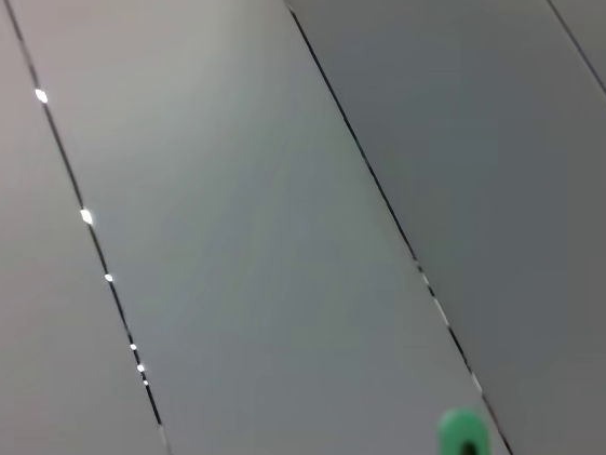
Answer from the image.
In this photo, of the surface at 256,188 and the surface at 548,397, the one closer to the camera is the surface at 548,397.
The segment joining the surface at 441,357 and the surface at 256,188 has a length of 0.344m.
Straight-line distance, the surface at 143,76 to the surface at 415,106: 0.393m.
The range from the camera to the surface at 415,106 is 0.835m.
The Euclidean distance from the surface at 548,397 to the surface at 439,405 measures 0.148m.
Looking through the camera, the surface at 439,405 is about 0.861m away.
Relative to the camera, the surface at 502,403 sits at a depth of 0.847m.
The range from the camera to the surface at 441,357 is 0.887m.
